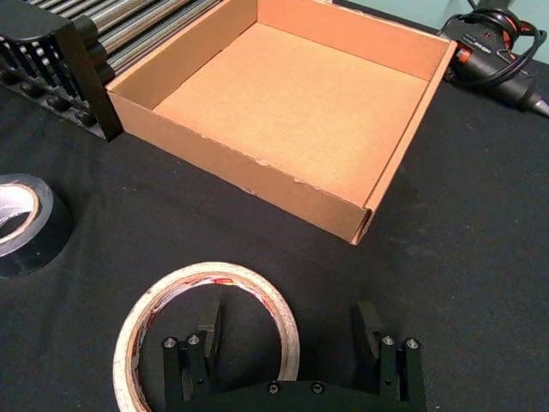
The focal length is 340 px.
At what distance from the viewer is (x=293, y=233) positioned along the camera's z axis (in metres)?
0.218

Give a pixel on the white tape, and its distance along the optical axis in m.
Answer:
(214,275), 0.198 m

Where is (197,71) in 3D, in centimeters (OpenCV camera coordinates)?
(-7.2, -12.8, 30.8)

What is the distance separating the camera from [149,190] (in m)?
0.234

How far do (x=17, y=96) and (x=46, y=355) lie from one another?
0.230 m

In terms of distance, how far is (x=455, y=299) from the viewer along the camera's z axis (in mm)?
196

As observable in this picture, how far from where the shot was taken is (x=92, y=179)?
0.238 metres

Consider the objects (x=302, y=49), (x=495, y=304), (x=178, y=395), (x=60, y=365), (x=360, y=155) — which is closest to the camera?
(x=178, y=395)

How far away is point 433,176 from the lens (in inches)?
9.73

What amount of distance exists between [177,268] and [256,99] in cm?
16.0

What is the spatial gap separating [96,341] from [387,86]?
0.295 metres

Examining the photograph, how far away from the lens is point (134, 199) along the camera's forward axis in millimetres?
229

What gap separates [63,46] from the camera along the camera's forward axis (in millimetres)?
194

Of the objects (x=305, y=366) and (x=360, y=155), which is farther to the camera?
(x=360, y=155)

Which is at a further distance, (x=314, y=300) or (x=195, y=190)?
(x=195, y=190)

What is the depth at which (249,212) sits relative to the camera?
22.6 cm

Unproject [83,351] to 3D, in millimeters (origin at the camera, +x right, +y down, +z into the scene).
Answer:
(-101, 74, 176)

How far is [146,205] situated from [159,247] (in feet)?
0.115
